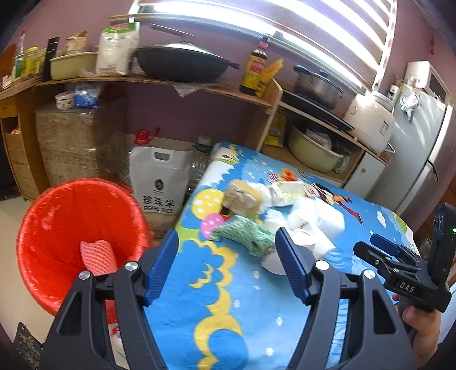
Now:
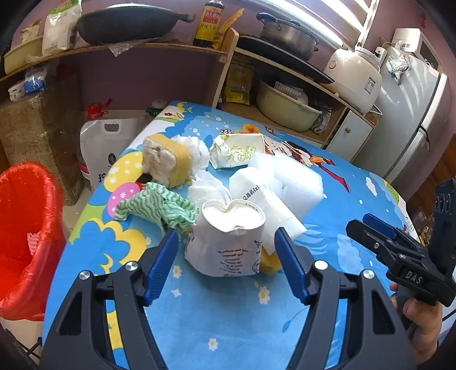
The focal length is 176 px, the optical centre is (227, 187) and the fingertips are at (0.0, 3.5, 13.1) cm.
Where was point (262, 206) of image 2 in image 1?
[311, 233]
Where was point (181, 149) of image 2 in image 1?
[257, 193]
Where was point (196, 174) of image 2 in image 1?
[267, 211]
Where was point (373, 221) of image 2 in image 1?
[379, 240]
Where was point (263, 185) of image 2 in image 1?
[310, 220]
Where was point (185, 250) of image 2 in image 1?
[263, 260]
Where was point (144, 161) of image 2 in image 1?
[226, 199]
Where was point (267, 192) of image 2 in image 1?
[312, 225]
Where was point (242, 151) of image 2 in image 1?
[289, 195]
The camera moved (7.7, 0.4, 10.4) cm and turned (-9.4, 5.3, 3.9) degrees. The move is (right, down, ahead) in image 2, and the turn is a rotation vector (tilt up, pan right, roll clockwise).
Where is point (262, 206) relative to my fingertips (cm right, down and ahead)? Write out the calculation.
In image 1: (311, 233)
Lens distortion: too large to triangulate
Estimated depth ≈ 16.1 cm
Right of the camera = (x − centre x) × depth / focal length = (262 − 227) × 16.1 / 176 = 3.2 cm
Down from the camera = (y − centre y) × depth / focal length = (206 − 187) × 16.1 / 176 = 1.7 cm
From the fingertips = (right, down, depth) − fingertips = (3.2, 1.7, 16.1) − (0.0, 3.5, 13.1) = (3.2, -1.8, 3.0) cm
Between the fingers? no
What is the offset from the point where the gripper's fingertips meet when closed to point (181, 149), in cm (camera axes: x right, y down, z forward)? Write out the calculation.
In image 1: (257, 193)
Lens distortion: small
Corrected for the turn = (257, 193) rotated by (9.4, -5.3, -3.9) degrees = (240, 163)
Parallax in x = 240 − 181 = 59 px
Pixels from centre = 240 − 227 = 13 px
Depth = (focal length × move right − pixels from centre × move ahead) / parallax = (176 × 7.7 − 13 × 10.4) / 59 = (1355.2 − 135.2) / 59 = 1220 / 59 = 20.7 cm
Right of the camera ≈ -5.6 cm
Down from the camera ≈ -4.6 cm
From the fingertips = (right, down, depth) − fingertips = (-5.6, -4.6, 20.7) − (0.0, 3.5, 13.1) = (-5.6, -8.1, 7.6) cm
Between the fingers? no
